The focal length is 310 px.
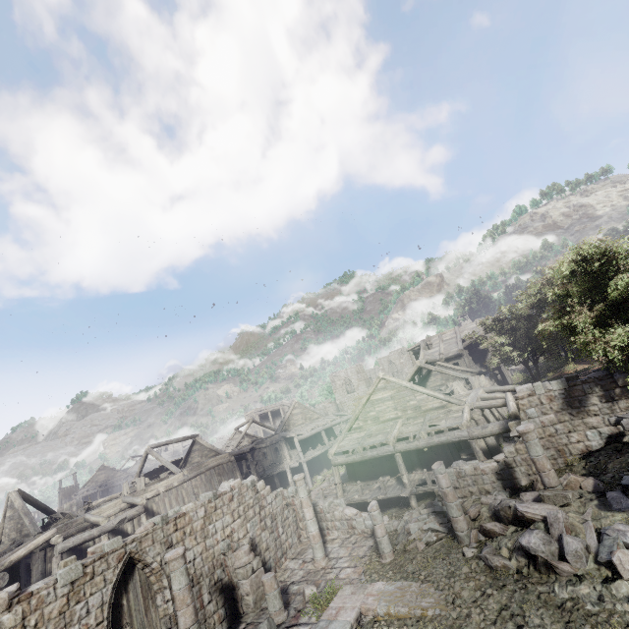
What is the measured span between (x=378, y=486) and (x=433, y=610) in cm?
1001

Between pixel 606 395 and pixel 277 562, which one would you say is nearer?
pixel 606 395

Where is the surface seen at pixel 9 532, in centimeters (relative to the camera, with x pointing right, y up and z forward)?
(-2065, -1473, 2128)

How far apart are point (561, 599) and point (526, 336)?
21794 mm

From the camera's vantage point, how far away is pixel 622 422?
9.07 metres

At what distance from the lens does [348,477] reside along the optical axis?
70.8ft

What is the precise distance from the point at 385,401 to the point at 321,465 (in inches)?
815

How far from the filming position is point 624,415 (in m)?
10.2

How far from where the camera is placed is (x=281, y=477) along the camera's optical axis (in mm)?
34938

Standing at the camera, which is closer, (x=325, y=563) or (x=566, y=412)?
(x=566, y=412)

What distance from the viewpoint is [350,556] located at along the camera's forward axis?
14742mm

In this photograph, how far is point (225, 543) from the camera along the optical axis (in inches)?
533

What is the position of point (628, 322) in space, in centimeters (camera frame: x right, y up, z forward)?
(1222, -33, 1224)

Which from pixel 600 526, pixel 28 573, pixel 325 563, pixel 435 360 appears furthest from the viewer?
pixel 435 360

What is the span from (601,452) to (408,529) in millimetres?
8270

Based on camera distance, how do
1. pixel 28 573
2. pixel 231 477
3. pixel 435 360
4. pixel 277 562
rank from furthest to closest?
1. pixel 435 360
2. pixel 231 477
3. pixel 28 573
4. pixel 277 562

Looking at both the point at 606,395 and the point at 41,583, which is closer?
the point at 41,583

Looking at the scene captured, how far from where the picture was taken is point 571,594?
782 centimetres

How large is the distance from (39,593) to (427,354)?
35.6m

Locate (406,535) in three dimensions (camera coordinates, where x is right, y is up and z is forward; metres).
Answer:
(4.13, -9.93, 14.15)

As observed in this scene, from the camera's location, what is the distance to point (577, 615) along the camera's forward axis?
7312 mm

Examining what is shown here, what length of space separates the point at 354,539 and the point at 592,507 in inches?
433

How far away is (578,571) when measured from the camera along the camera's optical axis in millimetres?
8078
